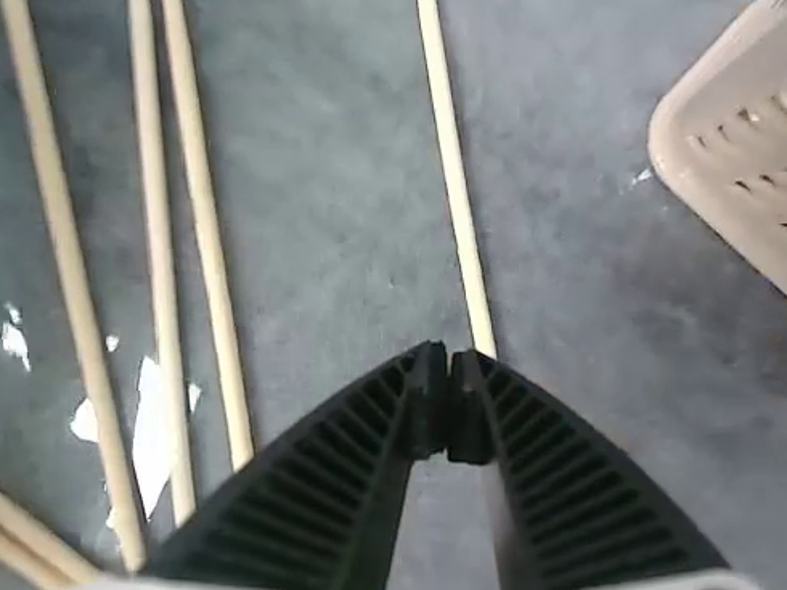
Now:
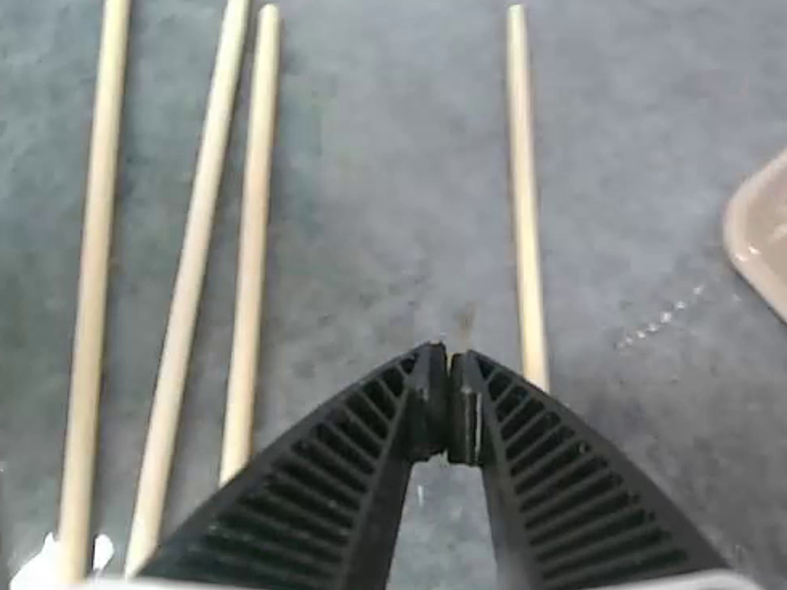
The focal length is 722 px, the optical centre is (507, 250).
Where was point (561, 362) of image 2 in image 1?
[498, 294]
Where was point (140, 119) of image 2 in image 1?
[76, 130]
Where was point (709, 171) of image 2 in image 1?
[631, 83]
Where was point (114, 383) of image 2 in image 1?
[122, 377]
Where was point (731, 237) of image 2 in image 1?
[656, 151]
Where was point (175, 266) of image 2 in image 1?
[145, 266]
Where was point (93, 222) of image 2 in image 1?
[63, 240]
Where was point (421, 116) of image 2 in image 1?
[339, 76]
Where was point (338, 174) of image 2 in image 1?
[270, 152]
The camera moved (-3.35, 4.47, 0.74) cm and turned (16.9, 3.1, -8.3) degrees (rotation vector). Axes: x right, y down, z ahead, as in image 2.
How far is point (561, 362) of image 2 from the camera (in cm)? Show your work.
Match in image 1: (498, 294)
Lens distortion: small
With the camera's turn undone = (498, 294) rotated by (-16.9, -3.1, 8.3) degrees = (434, 513)
Parallax in y = 513 - 362 = 151 px
Pixels from centre = 513 - 250 = 263 px
Depth = (focal length * move down - pixels from centre * move ahead) / parallax = (722 * 4.47 - 263 * 0.74) / 151 = (3227.34 - 194.62) / 151 = 3032.72 / 151 = 20.1 cm
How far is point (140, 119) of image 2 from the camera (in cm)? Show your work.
Match in image 1: (76, 130)
Lens distortion: small
With the camera's turn undone = (76, 130) rotated by (-16.9, -3.1, 8.3) degrees = (37, 278)
Parallax in y = 278 - 119 = 159 px
Pixels from centre = 278 - 250 = 28 px
Depth = (focal length * move down - pixels from centre * move ahead) / parallax = (722 * 4.47 - 28 * 0.74) / 159 = (3227.34 - 20.72) / 159 = 3206.62 / 159 = 20.2 cm
